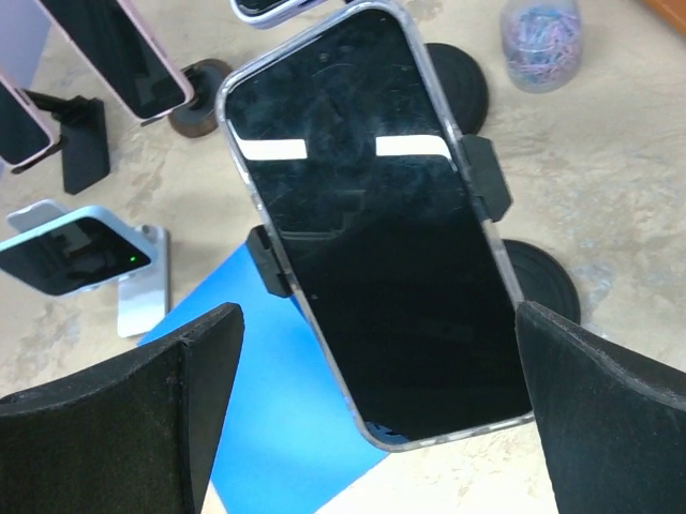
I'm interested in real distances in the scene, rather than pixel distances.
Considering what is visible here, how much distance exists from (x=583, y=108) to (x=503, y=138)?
0.06m

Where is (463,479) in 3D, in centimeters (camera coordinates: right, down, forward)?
(8.8, 16.2, 32.9)

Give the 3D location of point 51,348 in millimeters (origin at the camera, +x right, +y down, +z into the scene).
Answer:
(-331, 105, 557)

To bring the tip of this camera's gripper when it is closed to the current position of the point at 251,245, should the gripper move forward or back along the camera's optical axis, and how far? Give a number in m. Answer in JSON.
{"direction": "forward", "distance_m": 0.025}

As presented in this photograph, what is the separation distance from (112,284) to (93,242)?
12.6 cm

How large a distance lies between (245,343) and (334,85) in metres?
0.32

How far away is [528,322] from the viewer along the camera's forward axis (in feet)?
0.44

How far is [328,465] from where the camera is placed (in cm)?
37.4

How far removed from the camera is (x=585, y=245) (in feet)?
1.06

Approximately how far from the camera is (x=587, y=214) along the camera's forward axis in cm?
32.9

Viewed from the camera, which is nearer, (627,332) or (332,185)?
(332,185)

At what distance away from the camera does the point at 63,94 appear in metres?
0.66

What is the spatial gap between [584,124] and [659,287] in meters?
0.14

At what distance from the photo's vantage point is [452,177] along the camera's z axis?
0.15m

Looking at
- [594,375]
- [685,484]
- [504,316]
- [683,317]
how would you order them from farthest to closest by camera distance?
[683,317] → [504,316] → [594,375] → [685,484]

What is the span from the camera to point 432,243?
0.16 metres

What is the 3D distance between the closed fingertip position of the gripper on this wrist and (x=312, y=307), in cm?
3.4

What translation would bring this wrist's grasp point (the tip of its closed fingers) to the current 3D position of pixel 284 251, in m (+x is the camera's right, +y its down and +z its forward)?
(-0.032, -0.020, 0.022)

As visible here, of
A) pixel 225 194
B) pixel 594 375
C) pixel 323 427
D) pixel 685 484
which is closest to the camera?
pixel 685 484

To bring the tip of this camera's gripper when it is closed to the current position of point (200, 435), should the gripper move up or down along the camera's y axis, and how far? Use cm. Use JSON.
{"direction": "down", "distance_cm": 2.7}

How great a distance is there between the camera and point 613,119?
1.097ft

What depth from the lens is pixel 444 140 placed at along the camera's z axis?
14.6 cm

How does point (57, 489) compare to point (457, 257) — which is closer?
point (57, 489)

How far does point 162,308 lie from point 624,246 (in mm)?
421

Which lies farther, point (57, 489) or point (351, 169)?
point (351, 169)

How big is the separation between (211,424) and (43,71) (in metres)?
0.76

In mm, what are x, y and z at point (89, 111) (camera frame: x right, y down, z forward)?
(-316, -182, 611)
